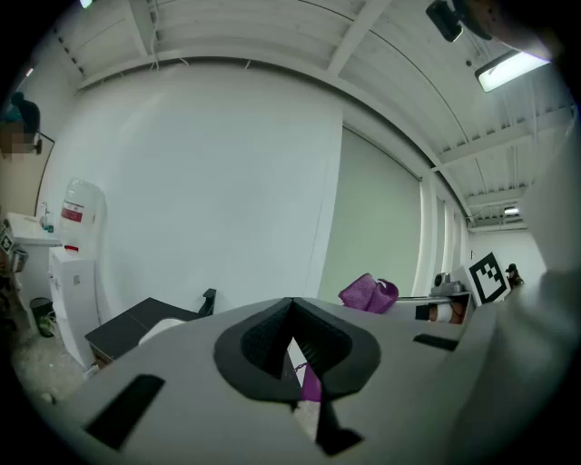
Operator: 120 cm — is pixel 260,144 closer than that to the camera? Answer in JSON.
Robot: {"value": true}
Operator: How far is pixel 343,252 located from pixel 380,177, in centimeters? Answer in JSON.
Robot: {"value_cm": 92.3}
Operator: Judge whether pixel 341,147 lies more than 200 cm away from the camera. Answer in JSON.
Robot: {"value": false}
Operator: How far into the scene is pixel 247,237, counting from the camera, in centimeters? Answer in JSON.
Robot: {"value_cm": 73.1}
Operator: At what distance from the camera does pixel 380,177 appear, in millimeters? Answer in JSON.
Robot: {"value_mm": 1237}
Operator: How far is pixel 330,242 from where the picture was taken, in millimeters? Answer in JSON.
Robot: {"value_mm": 1045}
